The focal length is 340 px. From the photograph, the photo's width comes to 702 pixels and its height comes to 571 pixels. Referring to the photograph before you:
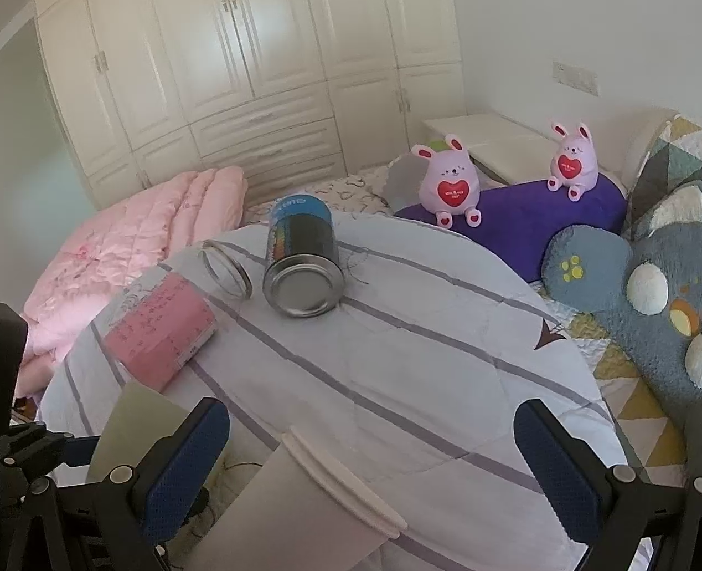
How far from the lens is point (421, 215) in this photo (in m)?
0.678

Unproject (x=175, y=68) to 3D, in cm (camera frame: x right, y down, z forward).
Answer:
(-97.3, -120.1, 141.9)

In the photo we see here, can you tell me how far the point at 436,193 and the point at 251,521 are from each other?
583 millimetres

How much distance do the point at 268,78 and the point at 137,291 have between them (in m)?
1.647

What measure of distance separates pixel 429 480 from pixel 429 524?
27 millimetres

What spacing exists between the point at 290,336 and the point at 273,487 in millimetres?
159

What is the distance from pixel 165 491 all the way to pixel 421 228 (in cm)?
33.0

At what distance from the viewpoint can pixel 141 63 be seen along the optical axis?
1.339m

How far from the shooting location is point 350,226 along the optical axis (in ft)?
1.230

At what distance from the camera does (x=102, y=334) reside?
1.114 ft

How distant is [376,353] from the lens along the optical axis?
0.244m

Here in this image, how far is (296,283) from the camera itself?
0.262m

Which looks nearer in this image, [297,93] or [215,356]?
[215,356]

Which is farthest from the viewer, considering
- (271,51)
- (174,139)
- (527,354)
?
(174,139)

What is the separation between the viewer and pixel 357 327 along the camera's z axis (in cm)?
26.7

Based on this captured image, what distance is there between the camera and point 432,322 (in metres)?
0.254

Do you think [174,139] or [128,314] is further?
[174,139]

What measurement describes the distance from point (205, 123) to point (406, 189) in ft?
4.151

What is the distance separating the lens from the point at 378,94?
1.717 m

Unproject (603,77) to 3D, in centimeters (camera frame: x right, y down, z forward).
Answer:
(80.6, -70.5, 73.2)

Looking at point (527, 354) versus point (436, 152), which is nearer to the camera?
point (527, 354)

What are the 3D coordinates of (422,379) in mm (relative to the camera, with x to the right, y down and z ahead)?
(47, 62, 219)

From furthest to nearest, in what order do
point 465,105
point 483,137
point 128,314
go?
1. point 465,105
2. point 483,137
3. point 128,314
